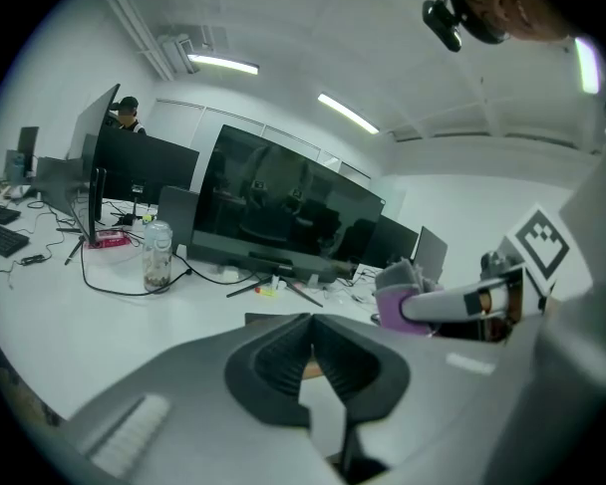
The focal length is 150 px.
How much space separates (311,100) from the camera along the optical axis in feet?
7.80

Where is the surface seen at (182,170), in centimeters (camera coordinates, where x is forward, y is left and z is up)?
(73.6, 74.2, 43.7)

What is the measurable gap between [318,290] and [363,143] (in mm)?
3694

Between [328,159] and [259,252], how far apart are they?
10.165 ft

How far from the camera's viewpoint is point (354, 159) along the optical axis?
10.012ft

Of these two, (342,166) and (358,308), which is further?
(342,166)

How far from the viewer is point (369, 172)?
325.3cm

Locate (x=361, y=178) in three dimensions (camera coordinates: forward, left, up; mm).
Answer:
(3301, -1394, 1537)

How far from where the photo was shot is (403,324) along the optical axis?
12.7 cm

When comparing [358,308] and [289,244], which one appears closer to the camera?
[289,244]

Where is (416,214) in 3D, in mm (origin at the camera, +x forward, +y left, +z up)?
(2441, -2165, 533)

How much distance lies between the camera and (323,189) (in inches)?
18.07

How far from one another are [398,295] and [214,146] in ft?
1.62

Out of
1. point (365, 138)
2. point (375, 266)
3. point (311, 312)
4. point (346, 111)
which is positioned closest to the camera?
point (311, 312)

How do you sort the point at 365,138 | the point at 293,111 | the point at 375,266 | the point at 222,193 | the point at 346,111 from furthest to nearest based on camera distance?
1. the point at 365,138
2. the point at 293,111
3. the point at 346,111
4. the point at 375,266
5. the point at 222,193

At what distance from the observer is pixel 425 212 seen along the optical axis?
2.29 meters

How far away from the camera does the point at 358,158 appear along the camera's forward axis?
10.086 ft

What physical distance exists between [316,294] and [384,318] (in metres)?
0.48

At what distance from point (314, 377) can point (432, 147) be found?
13.533 feet

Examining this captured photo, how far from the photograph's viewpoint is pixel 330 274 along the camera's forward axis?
575mm

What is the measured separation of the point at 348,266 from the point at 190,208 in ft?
2.02

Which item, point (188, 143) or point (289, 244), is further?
point (188, 143)

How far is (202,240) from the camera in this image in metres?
0.40
